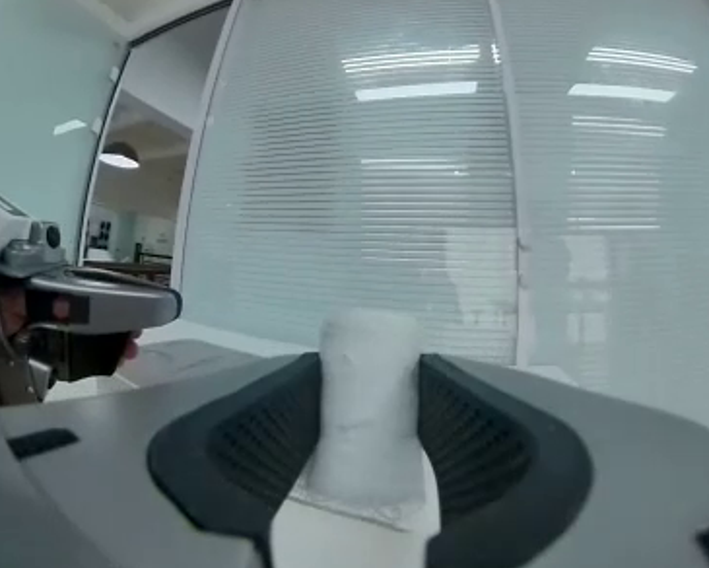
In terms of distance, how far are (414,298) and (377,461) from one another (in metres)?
0.666

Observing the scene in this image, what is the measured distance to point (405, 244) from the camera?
767mm

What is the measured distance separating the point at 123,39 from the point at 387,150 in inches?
72.09

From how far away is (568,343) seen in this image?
0.652 meters

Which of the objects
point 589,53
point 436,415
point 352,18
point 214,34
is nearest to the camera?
point 436,415

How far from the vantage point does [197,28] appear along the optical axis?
1124 mm

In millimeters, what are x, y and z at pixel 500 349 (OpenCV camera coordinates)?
(365, 176, 709)

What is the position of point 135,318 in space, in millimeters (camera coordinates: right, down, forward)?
(-149, 29, 179)

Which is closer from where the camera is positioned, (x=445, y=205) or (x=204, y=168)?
(x=445, y=205)

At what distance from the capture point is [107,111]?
1169 millimetres

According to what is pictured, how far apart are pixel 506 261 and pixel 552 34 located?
2.546 ft

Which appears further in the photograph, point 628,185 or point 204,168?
point 204,168

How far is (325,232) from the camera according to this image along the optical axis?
821 mm

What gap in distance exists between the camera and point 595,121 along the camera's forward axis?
0.598 metres

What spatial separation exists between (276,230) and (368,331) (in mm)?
803

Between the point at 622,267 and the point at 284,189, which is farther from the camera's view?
the point at 284,189

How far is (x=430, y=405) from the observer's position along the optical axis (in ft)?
0.365

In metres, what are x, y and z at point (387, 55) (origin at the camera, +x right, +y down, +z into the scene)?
(0.105, -0.731, 0.759)

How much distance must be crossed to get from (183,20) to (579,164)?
1.925m

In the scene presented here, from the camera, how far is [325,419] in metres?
0.120

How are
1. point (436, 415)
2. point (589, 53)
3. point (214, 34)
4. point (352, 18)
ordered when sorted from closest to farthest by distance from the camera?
point (436, 415) < point (589, 53) < point (352, 18) < point (214, 34)

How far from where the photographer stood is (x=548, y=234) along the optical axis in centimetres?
65.7

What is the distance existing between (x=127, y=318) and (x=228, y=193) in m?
0.838
